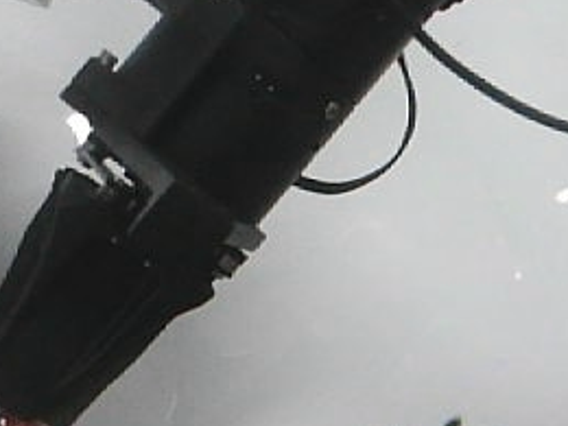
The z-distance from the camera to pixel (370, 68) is 34 centimetres.
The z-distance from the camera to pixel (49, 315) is 34 centimetres.
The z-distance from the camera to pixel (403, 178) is 55 centimetres.
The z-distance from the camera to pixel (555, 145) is 63 centimetres.
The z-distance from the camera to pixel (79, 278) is 34 centimetres.
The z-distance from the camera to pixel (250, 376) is 47 centimetres.
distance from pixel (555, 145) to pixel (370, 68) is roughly 32 centimetres
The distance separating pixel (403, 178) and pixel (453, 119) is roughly 6 centimetres.
